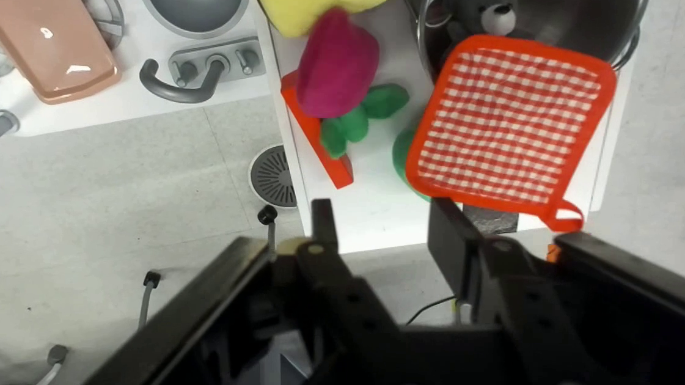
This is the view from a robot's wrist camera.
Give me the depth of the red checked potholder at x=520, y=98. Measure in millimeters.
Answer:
About 261 millimeters.
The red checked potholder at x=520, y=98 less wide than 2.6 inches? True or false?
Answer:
False.
